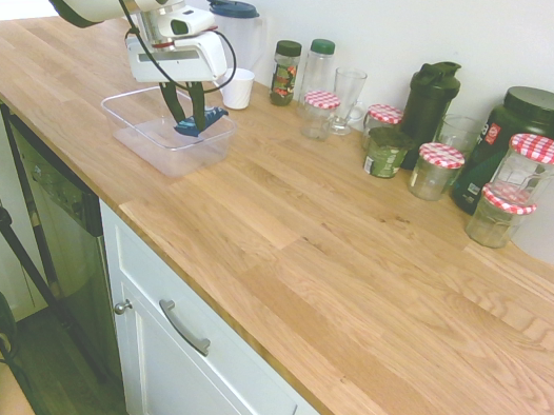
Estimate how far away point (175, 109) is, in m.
0.789
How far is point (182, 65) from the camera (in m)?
0.712
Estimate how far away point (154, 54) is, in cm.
73.4
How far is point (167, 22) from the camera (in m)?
0.657
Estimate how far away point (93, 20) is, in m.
0.605
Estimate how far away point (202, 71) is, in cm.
69.5
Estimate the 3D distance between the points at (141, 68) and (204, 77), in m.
0.145
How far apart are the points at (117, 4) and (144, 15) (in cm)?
9.1
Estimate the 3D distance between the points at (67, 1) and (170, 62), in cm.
19.5
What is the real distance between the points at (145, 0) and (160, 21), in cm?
8.7
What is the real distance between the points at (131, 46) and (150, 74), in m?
0.057
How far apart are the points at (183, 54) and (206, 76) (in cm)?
5.6
